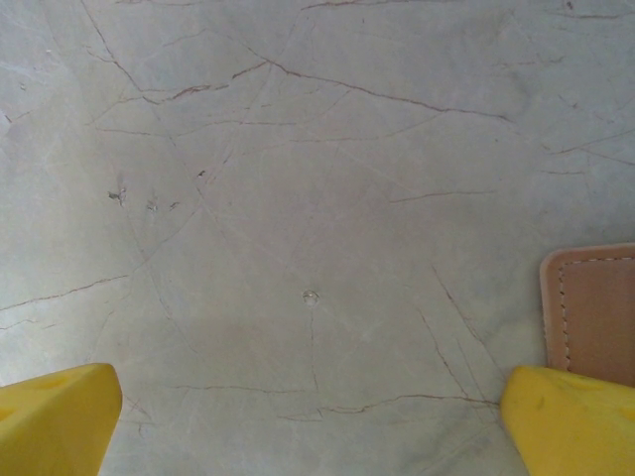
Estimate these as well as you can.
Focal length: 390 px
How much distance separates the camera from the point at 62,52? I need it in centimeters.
11.1 centimeters.
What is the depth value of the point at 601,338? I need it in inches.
3.4 inches.
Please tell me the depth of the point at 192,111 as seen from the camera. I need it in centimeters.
10.4 centimeters.
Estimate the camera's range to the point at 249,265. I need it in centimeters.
10.4 centimeters.
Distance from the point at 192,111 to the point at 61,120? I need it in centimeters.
4.3 centimeters.
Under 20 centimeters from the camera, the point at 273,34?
Yes.
